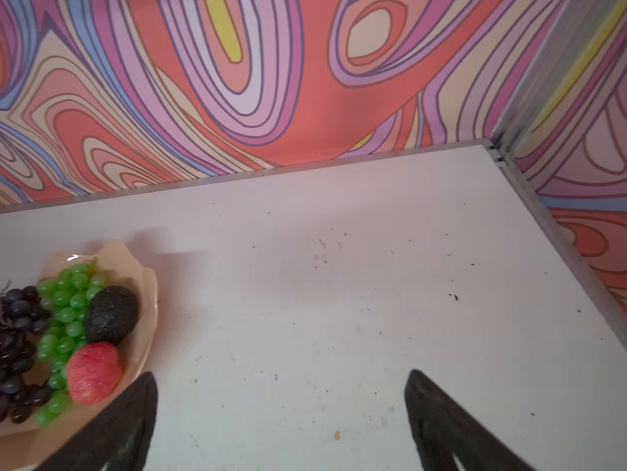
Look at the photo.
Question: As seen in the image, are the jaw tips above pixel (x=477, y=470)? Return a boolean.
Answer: True.

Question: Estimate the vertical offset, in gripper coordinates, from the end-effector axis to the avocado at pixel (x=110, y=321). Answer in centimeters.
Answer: Down by 15.1 cm.

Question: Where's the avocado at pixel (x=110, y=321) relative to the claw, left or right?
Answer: Left.

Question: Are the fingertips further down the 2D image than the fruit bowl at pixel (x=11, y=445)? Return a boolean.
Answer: False.

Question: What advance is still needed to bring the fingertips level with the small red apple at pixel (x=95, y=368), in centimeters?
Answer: Roughly 14.2 cm.

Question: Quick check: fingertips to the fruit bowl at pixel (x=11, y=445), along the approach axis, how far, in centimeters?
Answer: Roughly 9.9 cm.

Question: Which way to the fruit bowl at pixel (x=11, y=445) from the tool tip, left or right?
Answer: Left.

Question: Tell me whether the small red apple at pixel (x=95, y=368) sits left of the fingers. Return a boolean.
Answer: True

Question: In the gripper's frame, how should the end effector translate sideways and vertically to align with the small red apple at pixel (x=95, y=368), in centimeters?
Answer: Left by 20.4 cm; down by 17.2 cm.

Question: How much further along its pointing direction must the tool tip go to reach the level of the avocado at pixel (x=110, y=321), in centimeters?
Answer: Roughly 18.9 cm.

